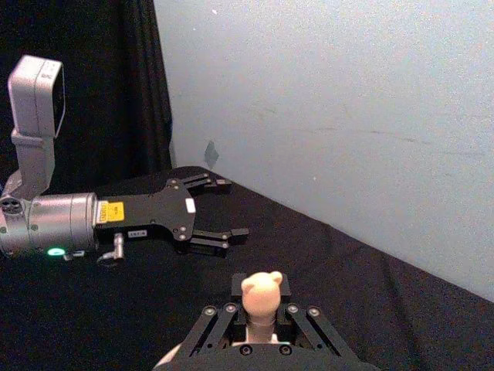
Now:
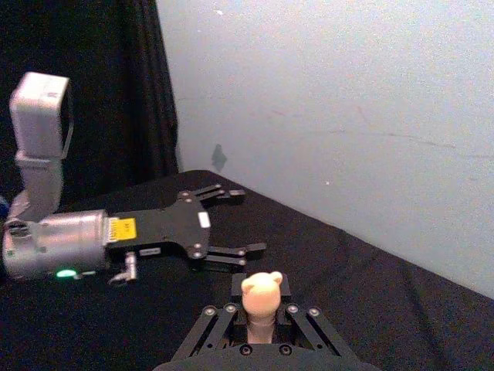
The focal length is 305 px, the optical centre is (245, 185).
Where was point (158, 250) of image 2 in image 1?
[145, 232]
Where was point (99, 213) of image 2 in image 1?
[90, 196]
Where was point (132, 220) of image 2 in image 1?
[121, 204]
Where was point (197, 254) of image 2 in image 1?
[182, 236]
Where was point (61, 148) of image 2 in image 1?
[54, 127]
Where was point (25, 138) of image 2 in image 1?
[20, 116]
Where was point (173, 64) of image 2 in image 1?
[169, 61]
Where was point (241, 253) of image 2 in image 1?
[225, 237]
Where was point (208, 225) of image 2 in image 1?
[193, 210]
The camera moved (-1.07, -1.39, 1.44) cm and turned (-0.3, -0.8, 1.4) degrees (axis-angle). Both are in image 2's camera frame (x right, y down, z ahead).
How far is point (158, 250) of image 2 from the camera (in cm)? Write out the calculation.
In image 1: (145, 232)
Lens distortion: small
With the camera's turn undone = (145, 232) rotated by (0.3, 0.8, -1.4) degrees = (151, 233)
Disparity in y = 233 - 250 = -17 px
Pixels from centre = 233 - 185 = 48 px
Depth = (focal length × move down - pixels from centre × move ahead) / disparity = (305 × (-1.39) - 48 × 1.44) / (-17) = (-423.95 - 69.12) / (-17) = -493.07 / (-17) = 29.0 cm
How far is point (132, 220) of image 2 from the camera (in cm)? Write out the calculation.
In image 1: (121, 204)
Lens distortion: small
With the camera's turn undone = (121, 204) rotated by (0.3, 0.8, -1.4) degrees = (126, 205)
Disparity in y = 205 - 220 = -15 px
Pixels from centre = 205 - 185 = 20 px
Depth = (focal length × move down - pixels from centre × move ahead) / disparity = (305 × (-1.39) - 20 × 1.44) / (-15) = (-423.95 - 28.8) / (-15) = -452.75 / (-15) = 30.2 cm
